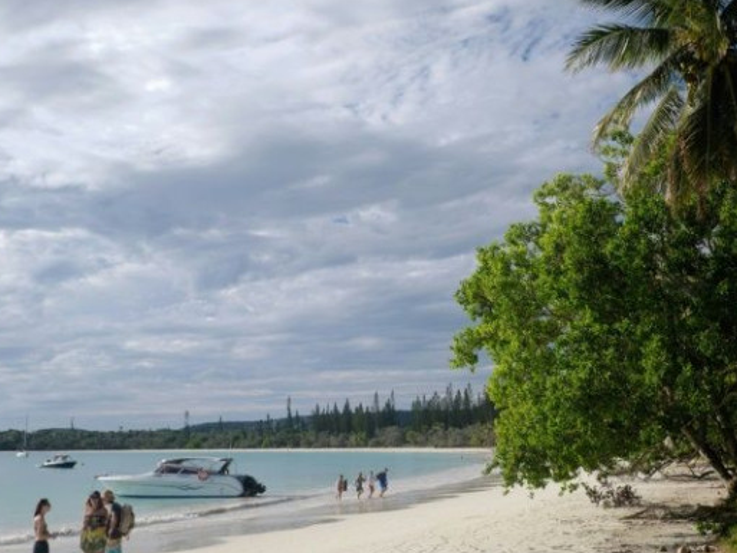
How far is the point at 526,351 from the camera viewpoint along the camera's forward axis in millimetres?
17411

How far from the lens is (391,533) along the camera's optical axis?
77.9ft

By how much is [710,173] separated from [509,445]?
7101mm

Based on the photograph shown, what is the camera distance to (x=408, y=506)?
3643cm

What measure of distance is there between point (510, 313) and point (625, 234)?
3.28 metres

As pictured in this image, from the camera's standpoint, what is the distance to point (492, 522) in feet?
74.8

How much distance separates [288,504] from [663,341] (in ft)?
107

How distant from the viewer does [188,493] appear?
53.8 m

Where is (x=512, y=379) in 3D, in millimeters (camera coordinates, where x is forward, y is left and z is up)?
(17833, -3228, -2325)

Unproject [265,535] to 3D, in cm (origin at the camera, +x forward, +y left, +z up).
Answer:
(2766, 352, -886)

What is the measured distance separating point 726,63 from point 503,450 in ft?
29.8

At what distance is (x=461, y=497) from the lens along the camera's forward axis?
127 feet

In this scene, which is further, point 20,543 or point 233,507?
point 233,507

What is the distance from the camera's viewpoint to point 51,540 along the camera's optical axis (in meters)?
30.1

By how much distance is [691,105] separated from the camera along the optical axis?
1578cm

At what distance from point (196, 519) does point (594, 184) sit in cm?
2554

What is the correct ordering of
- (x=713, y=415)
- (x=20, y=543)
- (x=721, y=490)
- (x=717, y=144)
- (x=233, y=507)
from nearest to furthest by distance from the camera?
(x=717, y=144), (x=713, y=415), (x=721, y=490), (x=20, y=543), (x=233, y=507)

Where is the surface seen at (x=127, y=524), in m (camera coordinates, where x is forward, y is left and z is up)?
(15.74, 4.63, -4.79)

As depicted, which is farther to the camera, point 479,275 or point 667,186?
point 479,275

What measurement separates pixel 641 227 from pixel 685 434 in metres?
5.12

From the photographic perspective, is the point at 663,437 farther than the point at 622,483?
No

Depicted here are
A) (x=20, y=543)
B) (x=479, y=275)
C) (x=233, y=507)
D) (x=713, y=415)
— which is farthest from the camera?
(x=233, y=507)

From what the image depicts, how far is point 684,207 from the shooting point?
17033 mm
